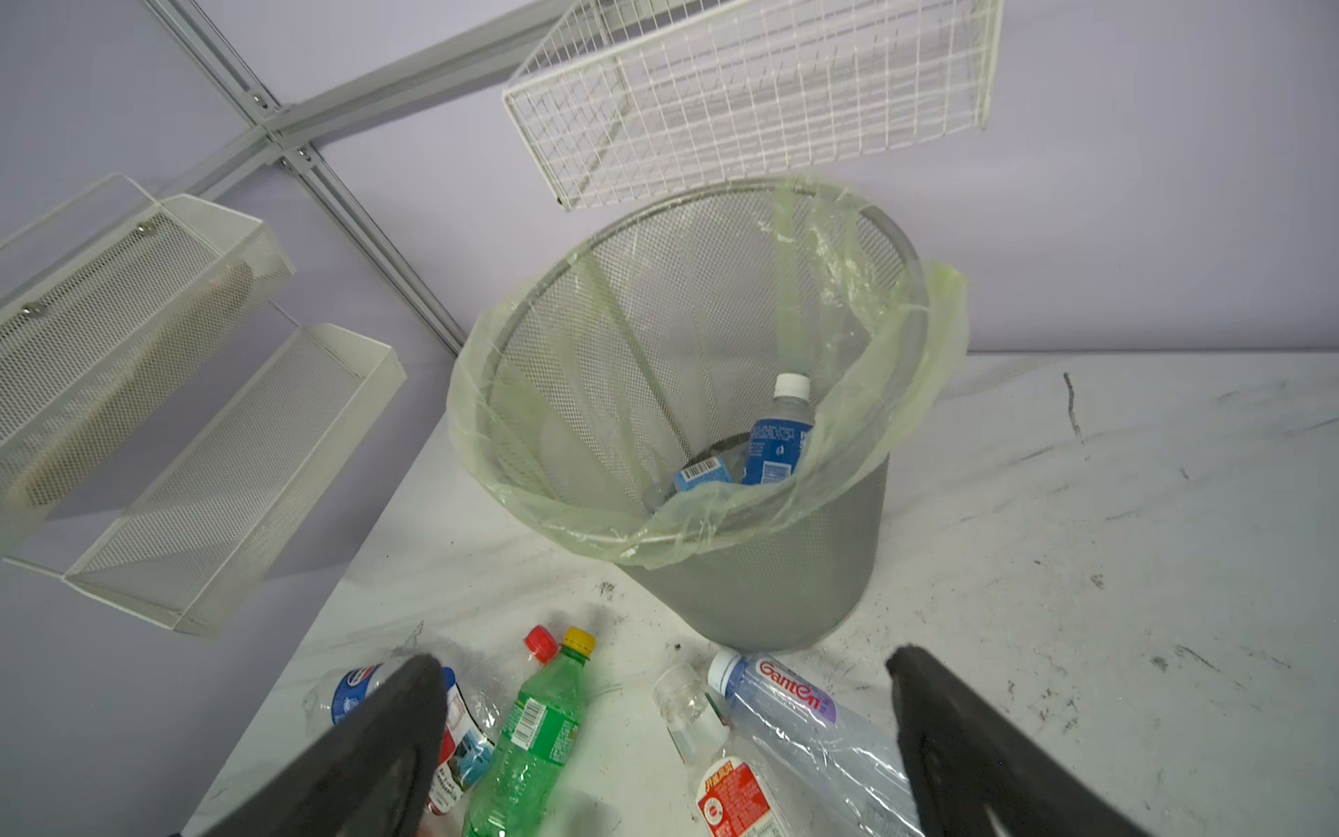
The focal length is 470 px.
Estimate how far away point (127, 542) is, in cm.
47.8
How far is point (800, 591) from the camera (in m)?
0.296
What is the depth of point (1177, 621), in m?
0.336
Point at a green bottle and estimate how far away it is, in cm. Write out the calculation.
Position in the image: (541, 727)
Edges: (505, 726), (569, 752)
Size in pixels = sqrt((569 - 505)^2 + (752 - 726)^2) = 69 px
Actual size: about 5.7 cm
Distance = focal length * actual size / size in pixels = 470 * 5.7 / 69 = 38.8 cm
